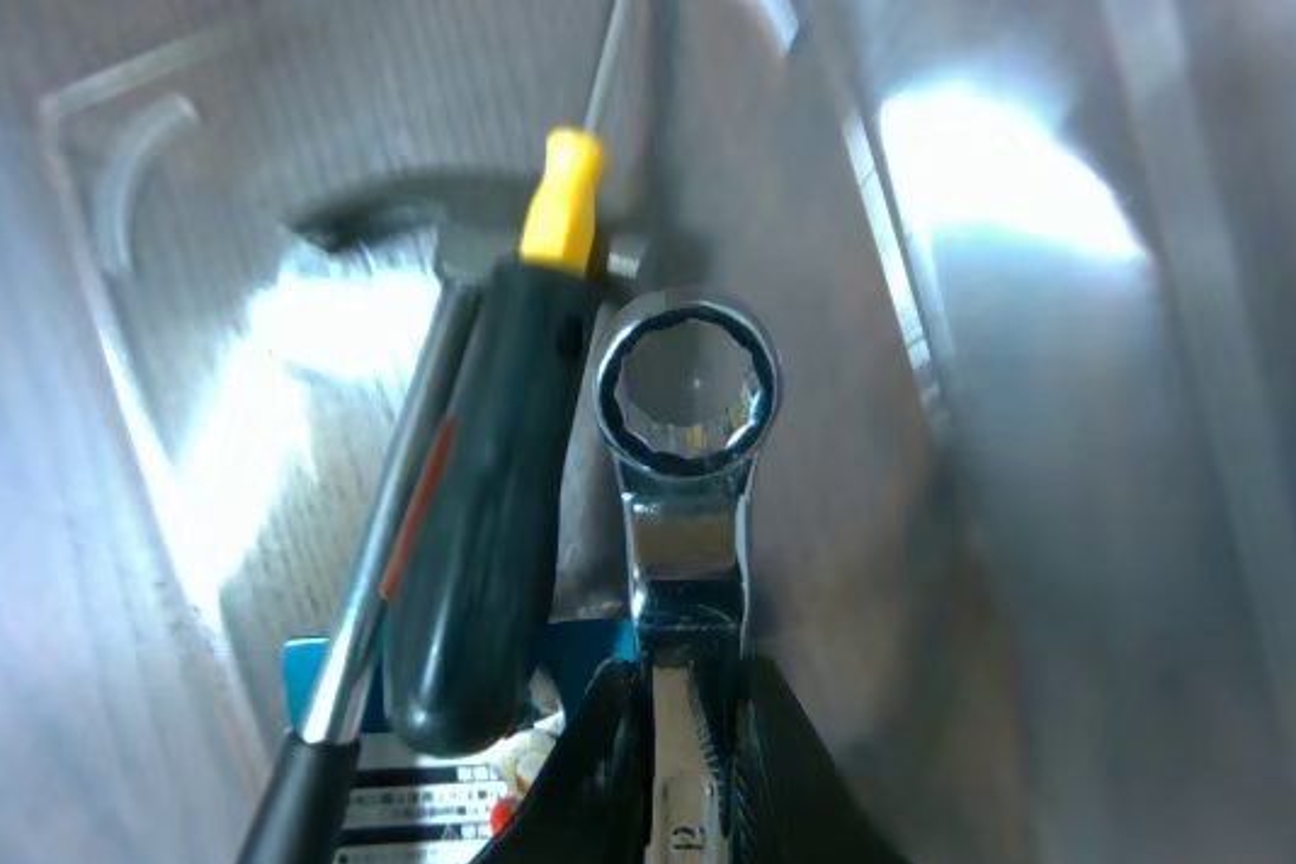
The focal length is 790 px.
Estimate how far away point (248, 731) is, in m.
0.172
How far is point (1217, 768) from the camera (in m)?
0.154
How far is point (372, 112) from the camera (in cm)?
15.5
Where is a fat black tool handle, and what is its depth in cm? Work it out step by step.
Pixel: (476, 573)
Endpoints: (440, 753), (537, 267)
Apparent size = √((537 - 440)² + (753 - 267)²) = 496 px
Physical size ≈ 7.0 cm
Distance = focal length · physical size / apparent size = 790 · 7.0 / 496 = 11.1 cm
